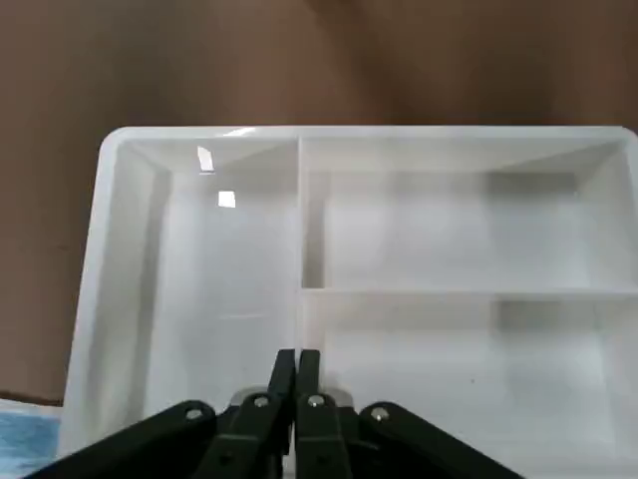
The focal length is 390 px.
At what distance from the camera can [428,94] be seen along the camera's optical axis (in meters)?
0.402

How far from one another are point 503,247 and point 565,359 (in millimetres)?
60

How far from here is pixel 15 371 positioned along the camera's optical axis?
34.4 centimetres

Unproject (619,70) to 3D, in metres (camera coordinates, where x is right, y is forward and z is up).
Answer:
(0.339, 0.435, 0.198)

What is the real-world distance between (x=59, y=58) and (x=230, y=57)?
15.3 cm

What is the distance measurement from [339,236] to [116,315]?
110 millimetres

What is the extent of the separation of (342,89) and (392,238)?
0.810 feet

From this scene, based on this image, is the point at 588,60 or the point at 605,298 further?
the point at 588,60

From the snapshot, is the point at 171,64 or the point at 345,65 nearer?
the point at 171,64

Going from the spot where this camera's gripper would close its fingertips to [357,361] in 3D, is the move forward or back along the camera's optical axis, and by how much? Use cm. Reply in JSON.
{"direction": "forward", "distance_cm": 3.2}

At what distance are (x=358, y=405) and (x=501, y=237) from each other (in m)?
0.109

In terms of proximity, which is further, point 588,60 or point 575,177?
point 588,60

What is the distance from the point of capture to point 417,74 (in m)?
0.400

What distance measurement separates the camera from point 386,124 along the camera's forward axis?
39.4cm

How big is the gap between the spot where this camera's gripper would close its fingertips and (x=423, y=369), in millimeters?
66

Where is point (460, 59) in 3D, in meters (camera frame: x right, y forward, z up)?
(0.148, 0.407, 0.197)

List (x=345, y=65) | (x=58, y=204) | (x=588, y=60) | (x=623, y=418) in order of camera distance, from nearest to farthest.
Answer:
(x=623, y=418)
(x=58, y=204)
(x=345, y=65)
(x=588, y=60)

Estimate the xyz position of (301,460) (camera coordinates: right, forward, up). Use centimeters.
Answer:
(-0.4, 7.8, -4.4)

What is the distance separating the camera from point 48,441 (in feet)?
1.118

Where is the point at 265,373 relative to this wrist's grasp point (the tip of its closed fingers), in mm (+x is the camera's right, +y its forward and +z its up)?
(-18, 31, -12)

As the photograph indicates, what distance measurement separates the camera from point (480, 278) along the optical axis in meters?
0.190

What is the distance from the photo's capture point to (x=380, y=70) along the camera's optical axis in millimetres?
394

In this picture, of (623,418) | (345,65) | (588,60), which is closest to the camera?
(623,418)

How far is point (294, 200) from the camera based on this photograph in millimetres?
198

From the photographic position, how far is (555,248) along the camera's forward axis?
0.189 m

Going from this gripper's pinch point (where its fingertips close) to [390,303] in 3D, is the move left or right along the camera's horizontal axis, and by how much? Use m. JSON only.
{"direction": "right", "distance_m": 0.042}

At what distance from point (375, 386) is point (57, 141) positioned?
352mm
